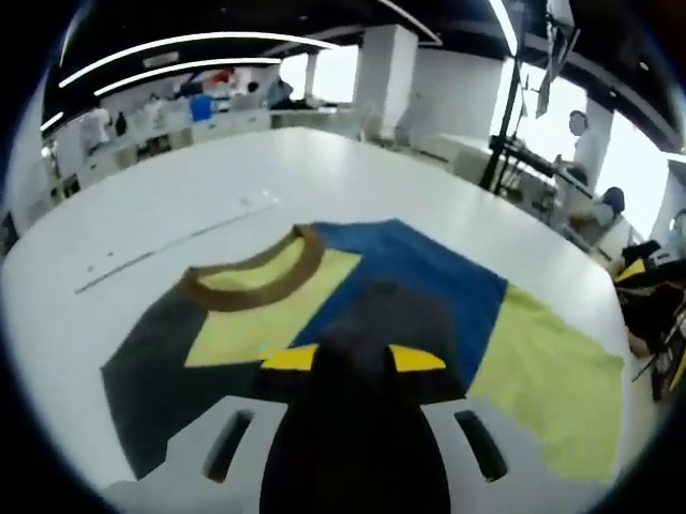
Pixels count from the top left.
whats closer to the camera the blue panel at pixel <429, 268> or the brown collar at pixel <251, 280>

the brown collar

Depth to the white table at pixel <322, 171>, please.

approx. 390 mm

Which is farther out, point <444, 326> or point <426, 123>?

point <426, 123>

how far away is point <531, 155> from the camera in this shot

approx. 420 mm

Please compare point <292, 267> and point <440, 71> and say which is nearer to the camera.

point <292, 267>

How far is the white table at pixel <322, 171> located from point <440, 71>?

approx. 4867 mm

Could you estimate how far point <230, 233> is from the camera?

approx. 214 mm

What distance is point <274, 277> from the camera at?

approx. 169 mm

